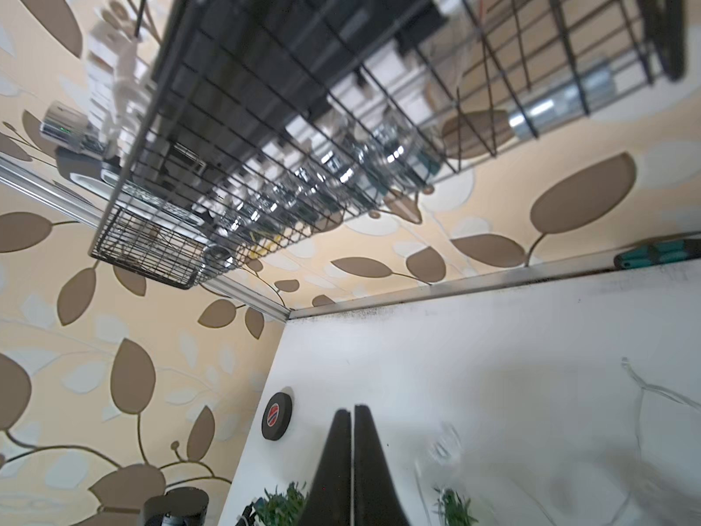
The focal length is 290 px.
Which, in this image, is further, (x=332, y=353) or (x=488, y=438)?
(x=332, y=353)

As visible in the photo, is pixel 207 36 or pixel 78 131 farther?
pixel 78 131

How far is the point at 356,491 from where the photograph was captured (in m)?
0.065

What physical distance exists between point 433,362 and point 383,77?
414 millimetres

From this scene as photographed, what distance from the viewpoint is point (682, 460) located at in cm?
23.9

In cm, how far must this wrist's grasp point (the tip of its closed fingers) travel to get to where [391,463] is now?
39.0

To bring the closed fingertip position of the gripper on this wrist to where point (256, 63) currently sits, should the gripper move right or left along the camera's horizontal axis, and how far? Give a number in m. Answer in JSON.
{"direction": "left", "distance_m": 0.028}

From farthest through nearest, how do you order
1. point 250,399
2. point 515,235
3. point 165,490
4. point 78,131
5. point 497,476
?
point 250,399, point 165,490, point 515,235, point 497,476, point 78,131

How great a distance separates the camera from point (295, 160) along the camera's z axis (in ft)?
0.415

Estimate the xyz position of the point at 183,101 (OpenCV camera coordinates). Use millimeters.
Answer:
(-63, -57, 109)

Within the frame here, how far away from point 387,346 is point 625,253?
0.339m

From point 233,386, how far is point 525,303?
2.375ft

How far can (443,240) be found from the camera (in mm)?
414

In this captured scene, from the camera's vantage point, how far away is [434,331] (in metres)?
0.463

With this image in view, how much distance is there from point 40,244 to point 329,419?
66.7cm

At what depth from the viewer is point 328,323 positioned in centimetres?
68.8

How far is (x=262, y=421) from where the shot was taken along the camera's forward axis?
0.692 meters

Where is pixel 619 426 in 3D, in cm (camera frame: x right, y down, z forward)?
(24.3, 13.8, 27.2)

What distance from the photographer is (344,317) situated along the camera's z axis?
2.143ft

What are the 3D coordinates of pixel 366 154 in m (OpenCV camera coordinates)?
(0.006, -0.040, 0.116)

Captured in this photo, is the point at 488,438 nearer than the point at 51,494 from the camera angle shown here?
Yes

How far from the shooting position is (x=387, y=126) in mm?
103

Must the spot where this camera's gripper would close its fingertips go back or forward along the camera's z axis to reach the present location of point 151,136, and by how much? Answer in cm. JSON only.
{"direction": "forward", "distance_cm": 3.3}

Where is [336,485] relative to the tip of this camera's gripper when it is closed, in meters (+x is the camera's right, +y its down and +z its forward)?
(-0.002, -0.003, -0.031)

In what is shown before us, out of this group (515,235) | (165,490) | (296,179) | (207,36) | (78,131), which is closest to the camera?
(207,36)

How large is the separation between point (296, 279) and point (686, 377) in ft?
1.828

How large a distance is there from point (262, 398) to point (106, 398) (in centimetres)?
32.6
